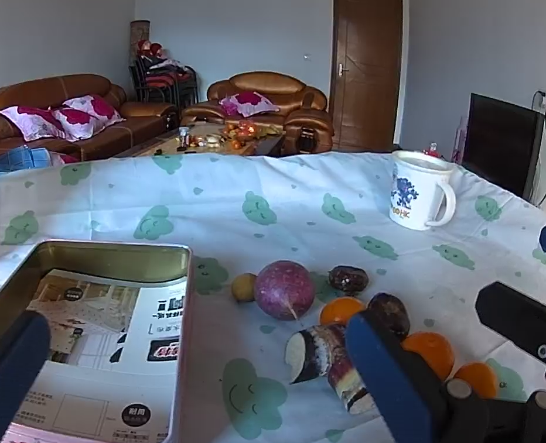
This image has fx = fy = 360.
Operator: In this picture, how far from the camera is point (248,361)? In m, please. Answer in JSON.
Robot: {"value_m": 0.254}
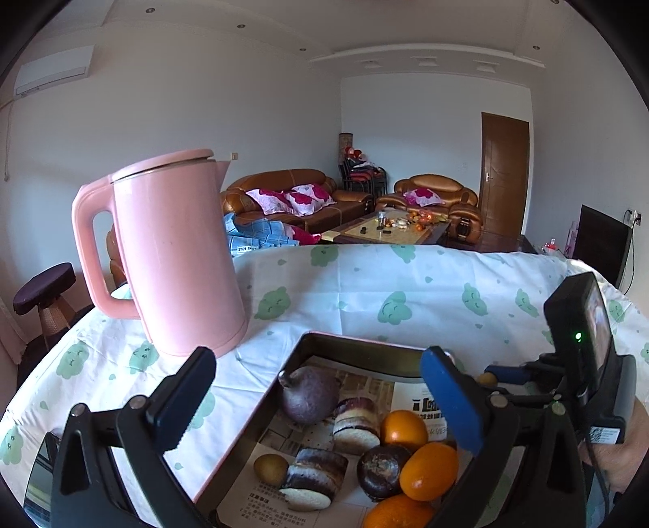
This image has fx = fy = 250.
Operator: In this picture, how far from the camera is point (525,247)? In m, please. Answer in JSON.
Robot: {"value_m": 2.901}
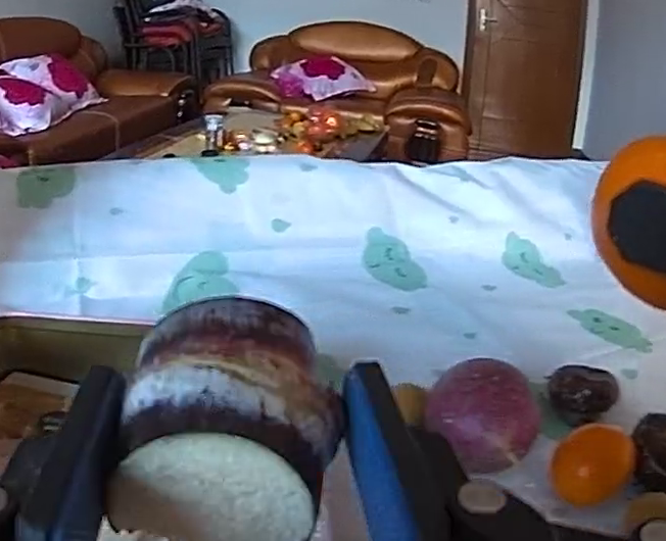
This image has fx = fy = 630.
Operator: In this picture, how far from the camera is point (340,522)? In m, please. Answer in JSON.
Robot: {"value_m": 0.236}
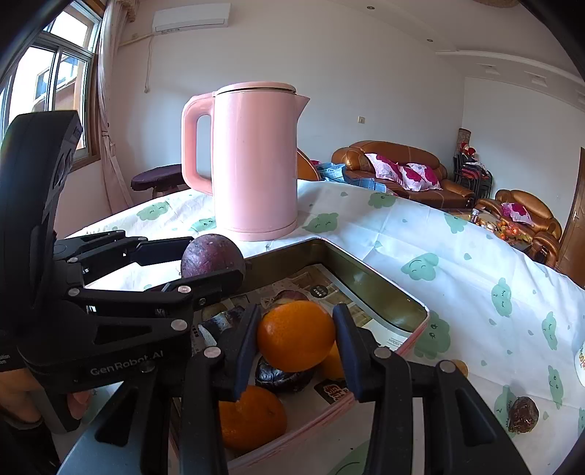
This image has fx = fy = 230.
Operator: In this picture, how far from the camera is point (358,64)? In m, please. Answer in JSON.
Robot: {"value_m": 2.012}
